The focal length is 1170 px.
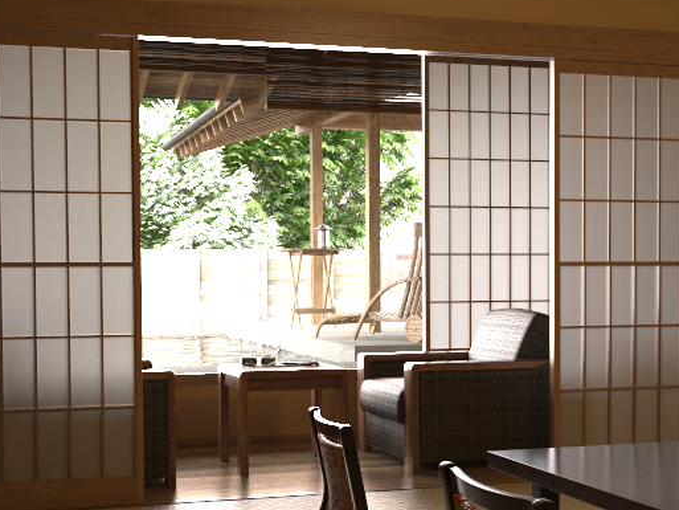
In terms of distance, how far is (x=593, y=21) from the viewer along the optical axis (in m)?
5.49

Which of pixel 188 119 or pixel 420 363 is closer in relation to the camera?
pixel 420 363

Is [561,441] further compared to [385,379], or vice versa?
[561,441]

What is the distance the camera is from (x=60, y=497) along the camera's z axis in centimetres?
476

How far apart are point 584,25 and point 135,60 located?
207cm

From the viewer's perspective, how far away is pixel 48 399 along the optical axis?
7.44 metres

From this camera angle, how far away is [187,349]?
394 inches

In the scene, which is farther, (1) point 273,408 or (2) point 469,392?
(1) point 273,408

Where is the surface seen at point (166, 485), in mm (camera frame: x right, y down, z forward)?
(-789, 1048, 5293)

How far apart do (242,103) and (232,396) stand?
103 inches

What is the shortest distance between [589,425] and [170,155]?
403 inches

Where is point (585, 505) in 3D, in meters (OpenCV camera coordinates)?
(1.01, 1.03, 4.76)

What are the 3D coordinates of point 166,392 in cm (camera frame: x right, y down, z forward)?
(-78, 62, 523)

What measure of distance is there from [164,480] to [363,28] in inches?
86.8

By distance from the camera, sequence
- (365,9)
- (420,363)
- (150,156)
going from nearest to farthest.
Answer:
(365,9)
(420,363)
(150,156)

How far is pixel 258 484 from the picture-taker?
17.4 ft

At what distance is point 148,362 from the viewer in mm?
5952

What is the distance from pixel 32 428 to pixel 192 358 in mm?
1649

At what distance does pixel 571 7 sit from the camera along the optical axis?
17.9 ft

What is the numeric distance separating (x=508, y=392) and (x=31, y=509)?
2.33 metres

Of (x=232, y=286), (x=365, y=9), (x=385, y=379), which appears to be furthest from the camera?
(x=232, y=286)

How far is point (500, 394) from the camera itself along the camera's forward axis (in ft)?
18.7

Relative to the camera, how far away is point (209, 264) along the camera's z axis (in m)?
12.8
